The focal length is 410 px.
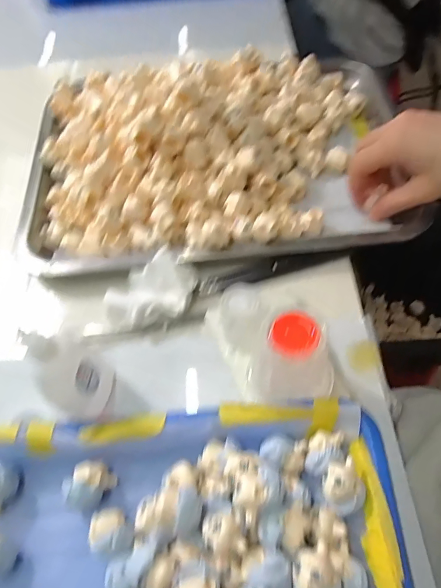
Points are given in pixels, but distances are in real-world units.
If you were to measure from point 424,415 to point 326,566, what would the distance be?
263mm

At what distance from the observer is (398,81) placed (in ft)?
3.10

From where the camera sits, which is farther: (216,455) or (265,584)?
(216,455)

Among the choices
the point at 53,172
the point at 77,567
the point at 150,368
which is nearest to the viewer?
the point at 77,567

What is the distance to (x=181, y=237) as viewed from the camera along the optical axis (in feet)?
1.19

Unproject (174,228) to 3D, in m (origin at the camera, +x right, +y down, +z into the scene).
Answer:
(-0.036, -0.050, 0.352)

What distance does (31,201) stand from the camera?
41.3cm

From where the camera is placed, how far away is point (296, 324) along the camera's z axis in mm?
235

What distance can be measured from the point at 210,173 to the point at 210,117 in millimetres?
42

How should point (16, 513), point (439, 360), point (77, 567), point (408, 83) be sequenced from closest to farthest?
point (77, 567) < point (16, 513) < point (439, 360) < point (408, 83)

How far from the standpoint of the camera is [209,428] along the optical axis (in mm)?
247

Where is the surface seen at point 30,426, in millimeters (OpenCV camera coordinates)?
(-116, 83, 257)

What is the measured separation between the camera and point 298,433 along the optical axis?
0.799 feet

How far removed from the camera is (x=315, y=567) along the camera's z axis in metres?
0.18

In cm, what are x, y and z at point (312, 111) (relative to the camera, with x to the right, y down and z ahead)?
(9.1, -17.1, 41.3)

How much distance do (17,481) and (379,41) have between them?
3.124 feet

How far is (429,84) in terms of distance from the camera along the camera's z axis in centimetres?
95.1

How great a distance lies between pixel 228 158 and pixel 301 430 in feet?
0.75

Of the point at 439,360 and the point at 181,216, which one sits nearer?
the point at 181,216

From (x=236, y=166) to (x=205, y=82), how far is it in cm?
8.4

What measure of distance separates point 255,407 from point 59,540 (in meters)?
0.14

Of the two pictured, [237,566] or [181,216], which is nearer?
[237,566]

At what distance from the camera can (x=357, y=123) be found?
0.44m
